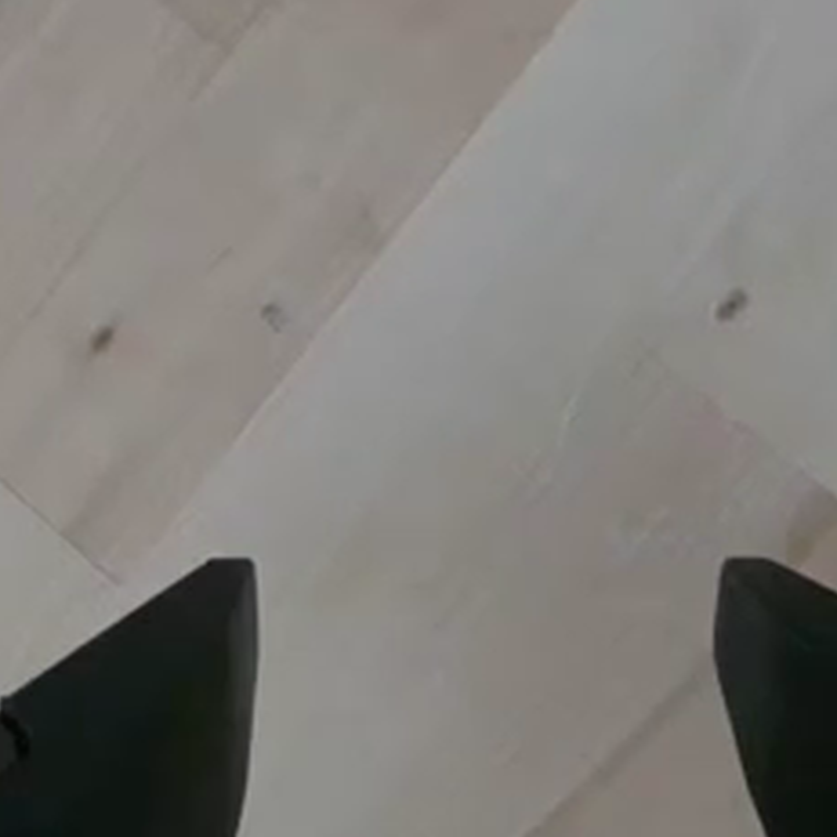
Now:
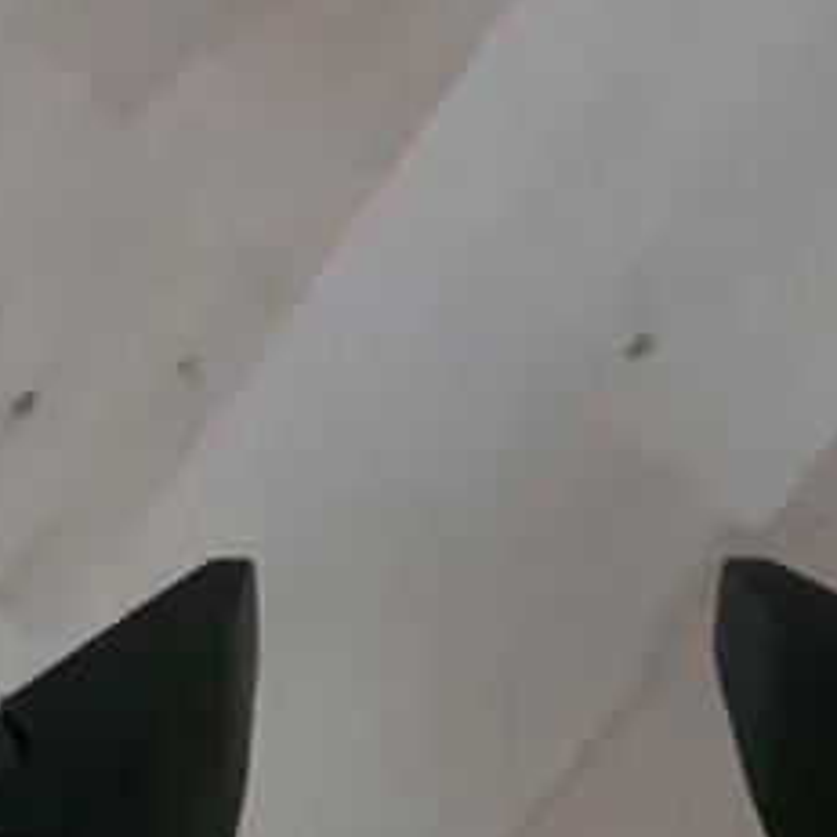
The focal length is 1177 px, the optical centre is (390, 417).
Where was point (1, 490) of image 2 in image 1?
[79, 427]
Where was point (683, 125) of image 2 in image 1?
[788, 81]
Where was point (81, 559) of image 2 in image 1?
[156, 499]
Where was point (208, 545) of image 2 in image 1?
[283, 490]
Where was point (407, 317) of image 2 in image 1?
[495, 268]
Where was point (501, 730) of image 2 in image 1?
[572, 689]
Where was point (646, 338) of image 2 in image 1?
[739, 296]
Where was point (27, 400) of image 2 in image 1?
[105, 335]
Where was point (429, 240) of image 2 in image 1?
[521, 191]
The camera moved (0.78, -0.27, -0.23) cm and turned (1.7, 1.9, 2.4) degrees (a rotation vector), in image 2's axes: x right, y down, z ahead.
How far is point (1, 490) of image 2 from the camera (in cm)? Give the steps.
Match in image 1: (79, 427)
Lens distortion: small
Without the rotation = (79, 427) rotated by (-1.7, -1.9, -2.4) degrees = (38, 476)
Parallax in x = 38 − 1 = 37 px
Pixels from centre = 38 − 390 = -352 px
Depth = (focal length × move right − pixels from centre × move ahead) / parallax = (1177 × 0.78 − (-352) × (-0.23)) / 37 = (918.06 − 80.96) / 37 = 837.1 / 37 = 22.6 cm
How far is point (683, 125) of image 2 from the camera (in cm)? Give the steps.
Match in image 1: (788, 81)
Lens distortion: small
Without the rotation = (788, 81) rotated by (-1.7, -1.9, -2.4) degrees = (729, 106)
Parallax in x = 729 − 683 = 46 px
Pixels from centre = 729 − 390 = 339 px
Depth = (focal length × move right − pixels from centre × move ahead) / parallax = (1177 × 0.78 − 339 × (-0.23)) / 46 = (918.06 − (-77.97)) / 46 = 996.03 / 46 = 21.7 cm
